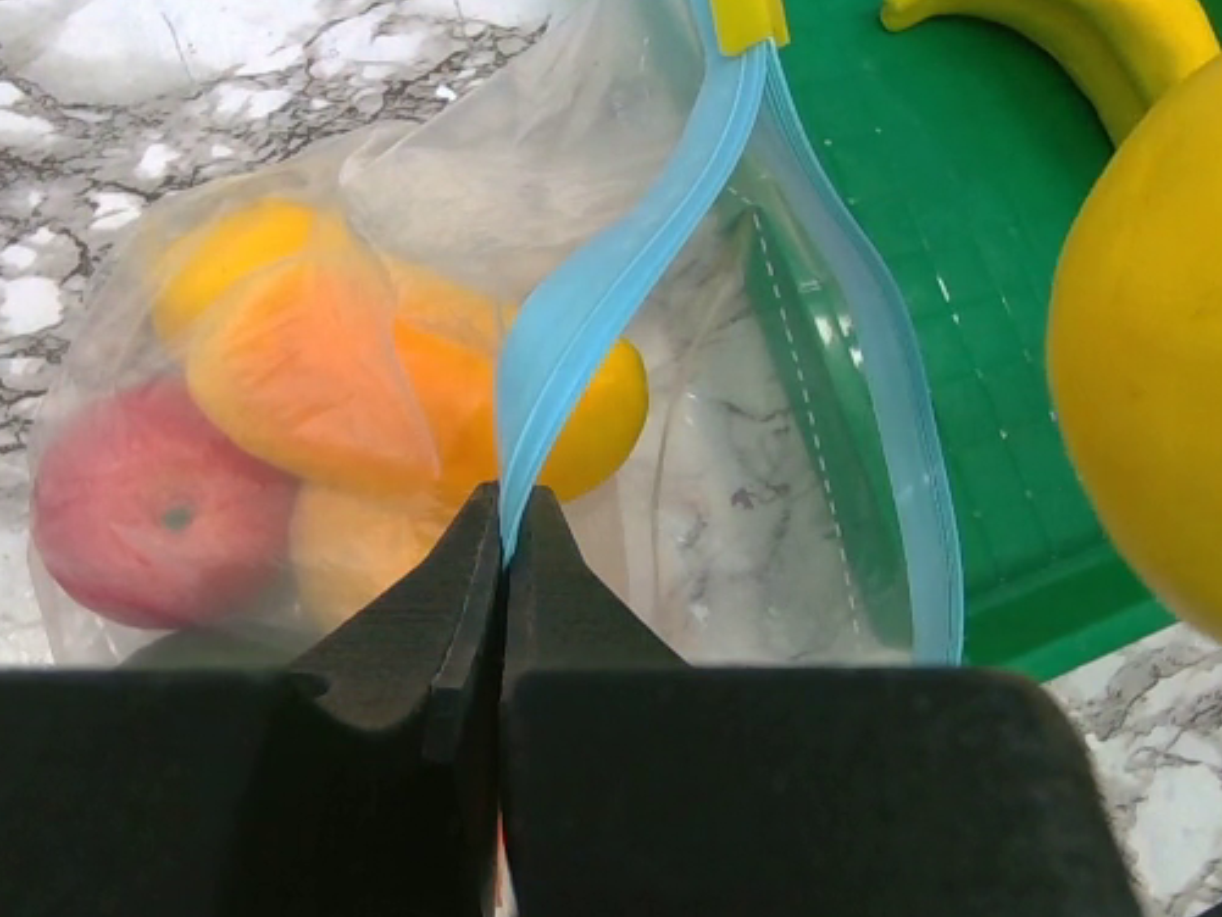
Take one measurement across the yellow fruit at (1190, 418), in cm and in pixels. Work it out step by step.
Physical size ≈ 6.2 cm
Opposite edges: (1190, 76), (1190, 620)
Size in pixels = 620 - 76 = 544 px
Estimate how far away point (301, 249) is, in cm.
27.0
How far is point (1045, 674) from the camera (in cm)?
30.7
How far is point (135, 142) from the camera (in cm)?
35.3
